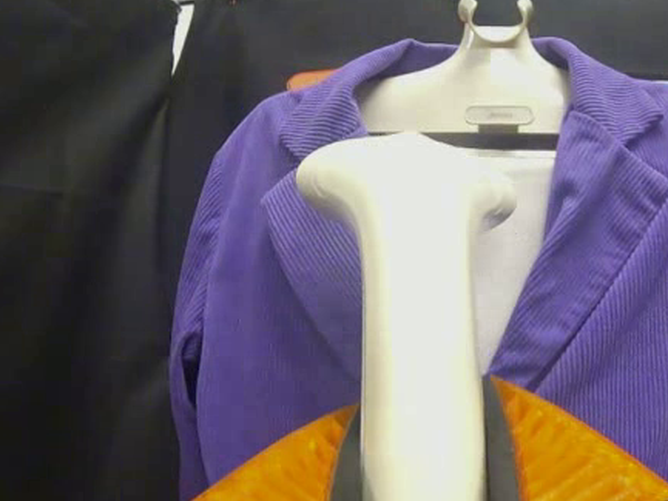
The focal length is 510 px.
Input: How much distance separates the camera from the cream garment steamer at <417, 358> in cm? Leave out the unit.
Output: 12.9
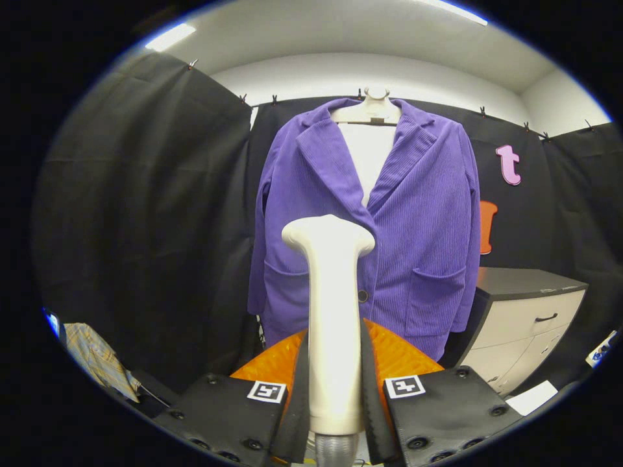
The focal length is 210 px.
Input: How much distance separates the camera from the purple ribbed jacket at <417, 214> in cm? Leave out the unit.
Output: 30.5
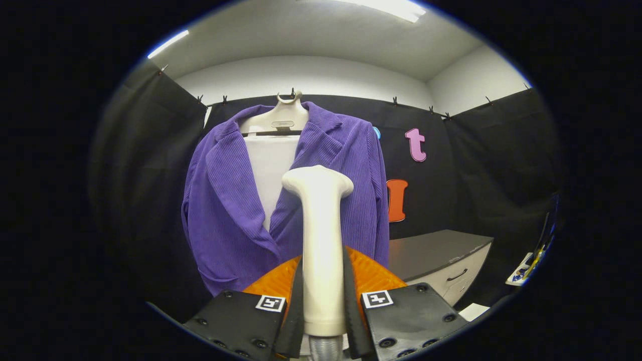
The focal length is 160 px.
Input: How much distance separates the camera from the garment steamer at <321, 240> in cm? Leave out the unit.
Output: 12.4
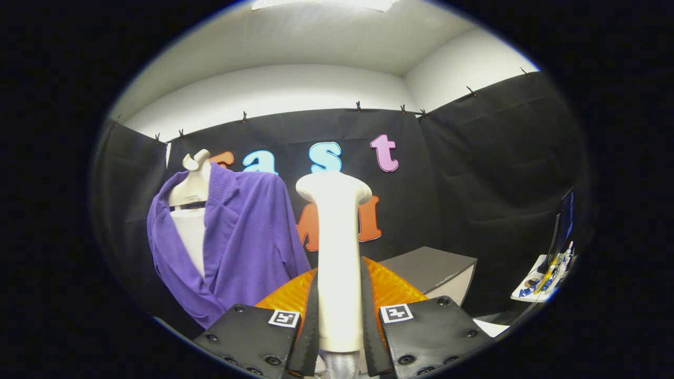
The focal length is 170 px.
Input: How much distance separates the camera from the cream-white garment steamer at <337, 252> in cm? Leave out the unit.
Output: 12.5
